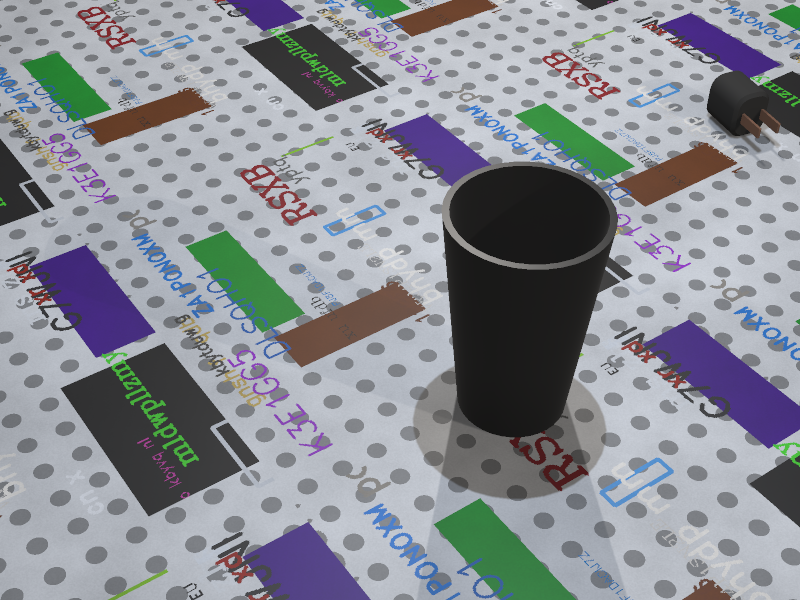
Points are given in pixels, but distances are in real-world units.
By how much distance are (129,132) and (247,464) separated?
0.262 meters

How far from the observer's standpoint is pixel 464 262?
478 mm

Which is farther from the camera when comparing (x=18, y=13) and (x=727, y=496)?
(x=18, y=13)

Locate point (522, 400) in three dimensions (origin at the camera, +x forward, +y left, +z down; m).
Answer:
(0.521, -0.051, 0.042)

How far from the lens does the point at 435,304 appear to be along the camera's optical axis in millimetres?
604

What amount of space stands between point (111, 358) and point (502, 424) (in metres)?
0.183

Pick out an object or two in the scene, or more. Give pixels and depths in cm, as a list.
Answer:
- plug [740, 105]: 69.6 cm

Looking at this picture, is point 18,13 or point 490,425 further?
point 18,13

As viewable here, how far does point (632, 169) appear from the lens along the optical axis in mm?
689

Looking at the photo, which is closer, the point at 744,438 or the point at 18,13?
the point at 744,438

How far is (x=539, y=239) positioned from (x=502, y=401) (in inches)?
2.79

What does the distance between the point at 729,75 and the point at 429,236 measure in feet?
0.681

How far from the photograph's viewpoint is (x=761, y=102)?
27.59 inches

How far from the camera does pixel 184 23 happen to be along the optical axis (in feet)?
2.636

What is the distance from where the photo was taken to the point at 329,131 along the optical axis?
71.3 cm

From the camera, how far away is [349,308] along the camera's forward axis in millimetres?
601

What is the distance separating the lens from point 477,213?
51.8 cm

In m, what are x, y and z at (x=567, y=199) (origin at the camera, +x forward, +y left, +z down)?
(0.514, -0.069, -0.041)
